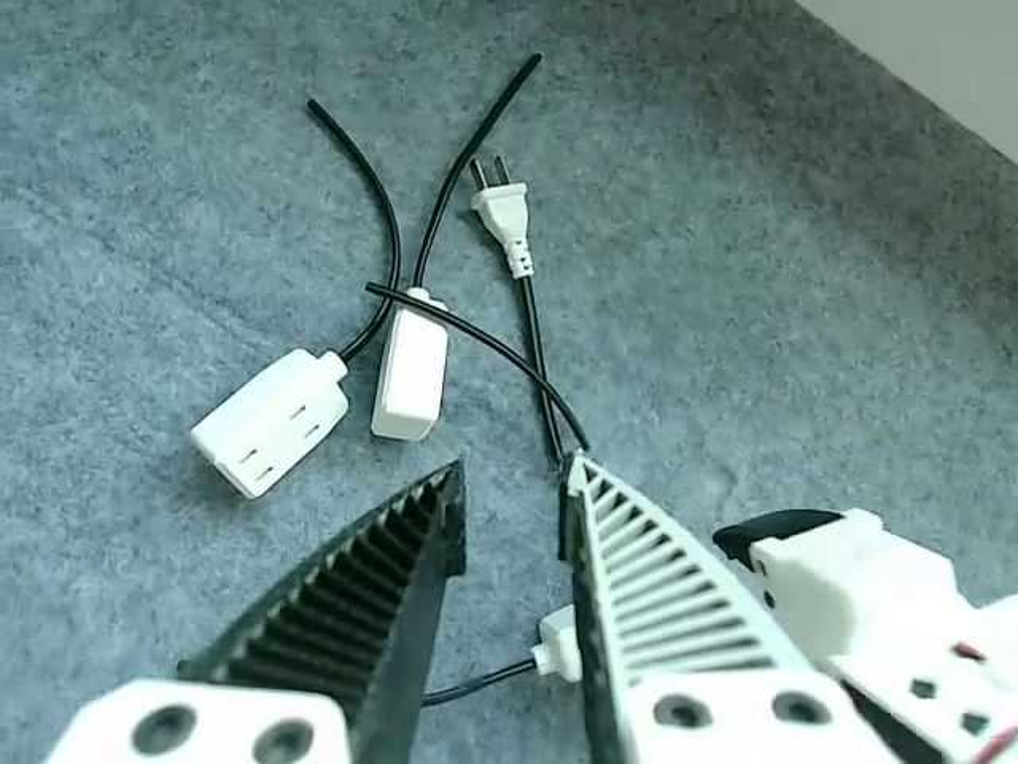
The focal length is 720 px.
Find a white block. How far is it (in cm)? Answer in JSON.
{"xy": [406, 366], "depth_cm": 25.7}
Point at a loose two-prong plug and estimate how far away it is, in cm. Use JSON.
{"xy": [506, 209], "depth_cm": 30.3}
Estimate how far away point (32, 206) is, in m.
0.26
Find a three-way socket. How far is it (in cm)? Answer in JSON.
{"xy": [272, 420], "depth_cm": 24.5}
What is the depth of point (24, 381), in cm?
25.3
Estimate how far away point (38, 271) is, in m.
0.26
